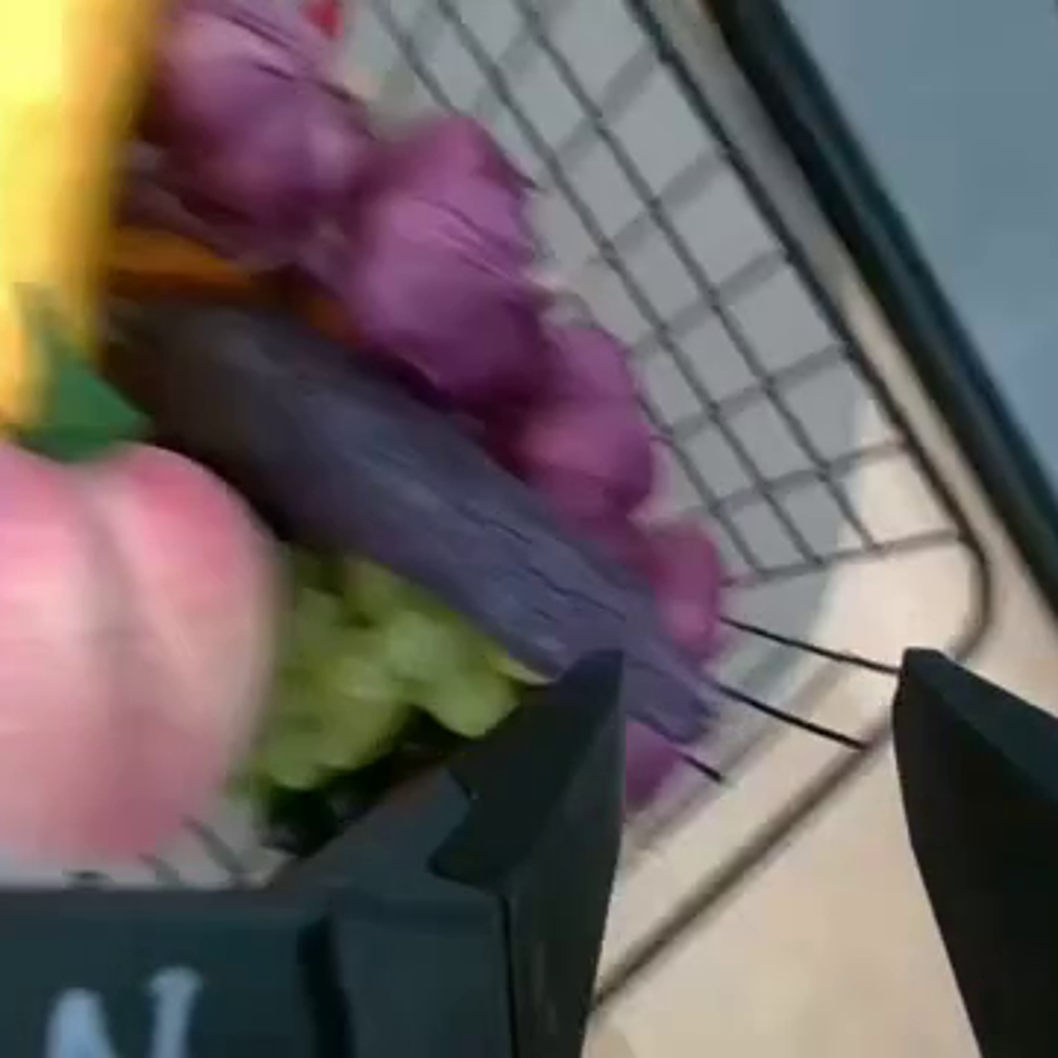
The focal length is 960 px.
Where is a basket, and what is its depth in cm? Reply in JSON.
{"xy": [695, 263], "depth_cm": 35.5}
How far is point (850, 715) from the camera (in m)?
0.37
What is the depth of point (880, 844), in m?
0.37
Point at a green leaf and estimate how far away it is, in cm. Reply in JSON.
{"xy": [89, 421], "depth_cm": 16.6}
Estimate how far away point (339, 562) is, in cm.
19.5
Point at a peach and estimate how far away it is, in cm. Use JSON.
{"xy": [22, 645], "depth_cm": 14.4}
